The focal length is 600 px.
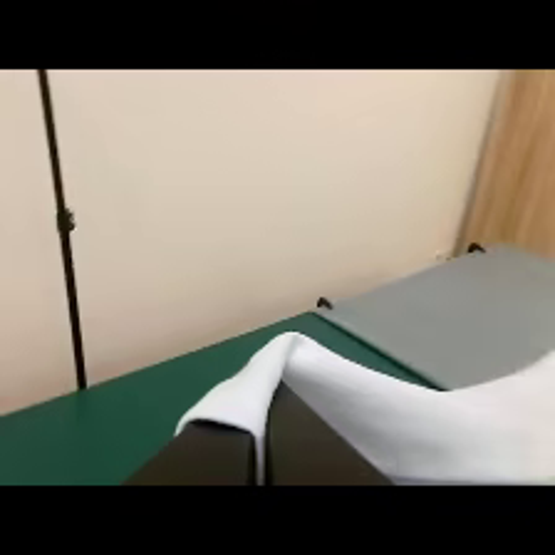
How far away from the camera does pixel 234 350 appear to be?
53.03 inches

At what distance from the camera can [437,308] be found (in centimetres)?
163.1

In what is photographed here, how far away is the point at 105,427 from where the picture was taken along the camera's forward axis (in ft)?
3.509

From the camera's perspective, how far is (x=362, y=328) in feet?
4.921

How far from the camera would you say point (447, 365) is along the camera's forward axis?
1372mm

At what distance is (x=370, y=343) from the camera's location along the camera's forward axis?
1.439m

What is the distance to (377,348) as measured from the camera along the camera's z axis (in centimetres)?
142.4

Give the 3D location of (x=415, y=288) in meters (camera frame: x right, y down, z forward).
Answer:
(0.456, 0.004, 1.739)

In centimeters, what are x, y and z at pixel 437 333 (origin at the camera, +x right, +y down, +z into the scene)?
(45.2, 11.7, 150.8)

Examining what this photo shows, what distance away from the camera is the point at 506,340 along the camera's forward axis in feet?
4.918

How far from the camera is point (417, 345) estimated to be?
1.444 metres

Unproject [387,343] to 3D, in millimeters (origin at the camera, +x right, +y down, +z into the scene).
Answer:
(312, 136, 1443)
